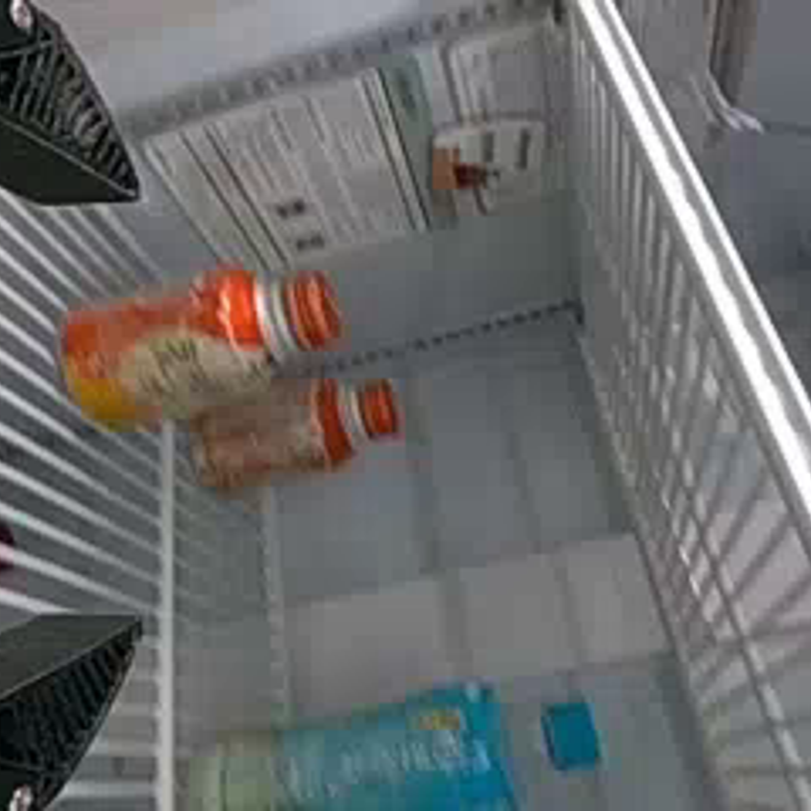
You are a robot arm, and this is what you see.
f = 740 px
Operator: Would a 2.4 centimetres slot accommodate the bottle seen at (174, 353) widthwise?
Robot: No
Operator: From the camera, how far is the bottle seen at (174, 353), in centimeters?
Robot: Roughly 33.9 centimetres
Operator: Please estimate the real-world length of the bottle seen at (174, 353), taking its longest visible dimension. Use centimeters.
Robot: Roughly 13.1 centimetres
